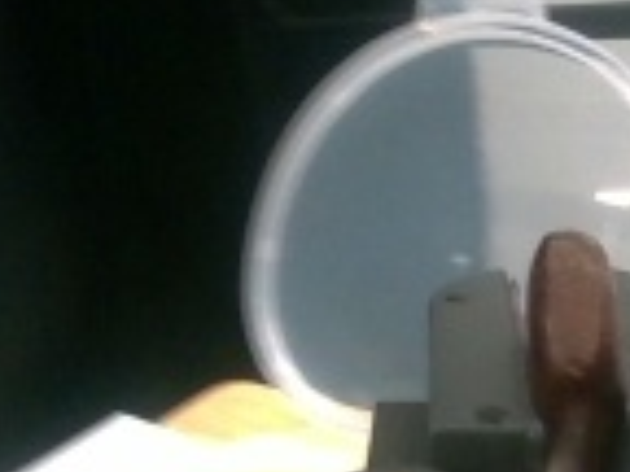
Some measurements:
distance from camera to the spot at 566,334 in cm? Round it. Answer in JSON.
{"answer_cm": 9}
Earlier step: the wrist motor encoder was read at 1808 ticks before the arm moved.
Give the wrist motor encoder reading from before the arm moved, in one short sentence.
The wrist motor encoder read 1808 ticks.
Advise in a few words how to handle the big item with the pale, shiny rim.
Grip gently by the rim.
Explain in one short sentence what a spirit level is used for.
A spirit level shows whether a surface is perfectly horizontal or vertical.
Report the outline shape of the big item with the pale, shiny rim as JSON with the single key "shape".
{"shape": "round"}
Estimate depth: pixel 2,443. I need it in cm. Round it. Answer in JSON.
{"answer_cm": 136}
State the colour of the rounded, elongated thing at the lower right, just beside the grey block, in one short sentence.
It is reddish-brown.
